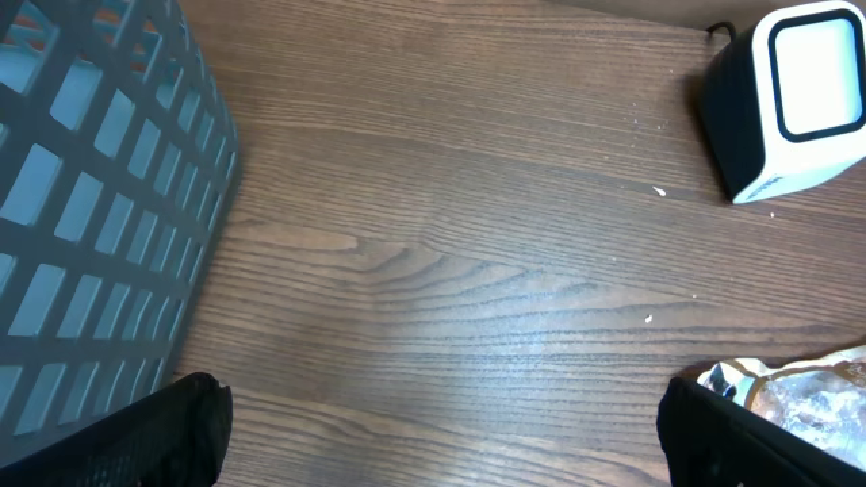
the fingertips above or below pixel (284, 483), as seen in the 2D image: Above.
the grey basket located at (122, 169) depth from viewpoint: 186 mm.
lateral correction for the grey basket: Left.
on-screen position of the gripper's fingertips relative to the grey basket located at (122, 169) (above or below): Below.
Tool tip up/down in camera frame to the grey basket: Up.
